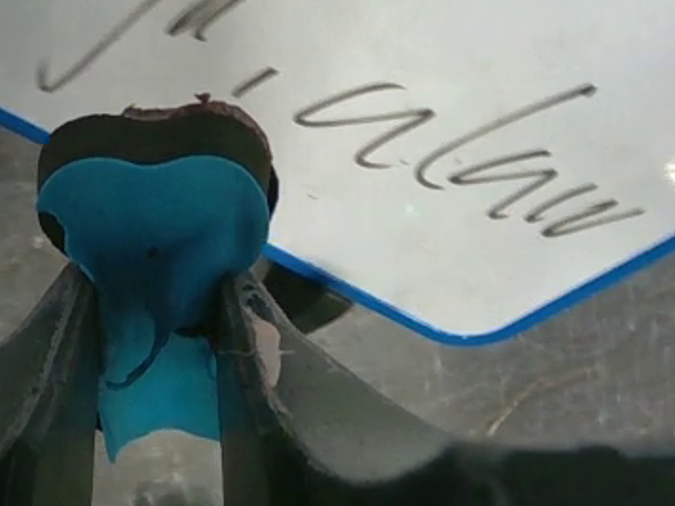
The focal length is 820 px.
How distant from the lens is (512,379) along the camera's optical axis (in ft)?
1.196

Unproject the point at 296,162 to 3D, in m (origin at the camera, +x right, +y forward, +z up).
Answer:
(-0.012, 0.240, 0.027)

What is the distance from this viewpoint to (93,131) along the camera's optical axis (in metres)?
0.120

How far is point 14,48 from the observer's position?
0.666 feet

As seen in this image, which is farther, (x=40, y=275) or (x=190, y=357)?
(x=40, y=275)

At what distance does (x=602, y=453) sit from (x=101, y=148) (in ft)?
0.313

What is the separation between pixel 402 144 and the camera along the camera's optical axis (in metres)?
0.237

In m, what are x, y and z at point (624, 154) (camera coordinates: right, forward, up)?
(0.077, 0.242, 0.028)

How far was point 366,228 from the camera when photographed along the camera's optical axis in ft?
0.865

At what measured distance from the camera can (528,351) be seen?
36.5 cm

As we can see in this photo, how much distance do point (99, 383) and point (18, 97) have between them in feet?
0.384

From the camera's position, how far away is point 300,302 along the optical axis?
282mm

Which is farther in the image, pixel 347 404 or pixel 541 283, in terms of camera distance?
pixel 541 283

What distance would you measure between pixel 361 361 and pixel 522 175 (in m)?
0.111

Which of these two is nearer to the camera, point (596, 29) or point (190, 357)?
point (190, 357)

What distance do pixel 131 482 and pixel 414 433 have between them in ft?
0.777

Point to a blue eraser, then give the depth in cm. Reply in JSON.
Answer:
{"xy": [158, 222], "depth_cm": 12.2}

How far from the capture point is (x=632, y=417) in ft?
1.318
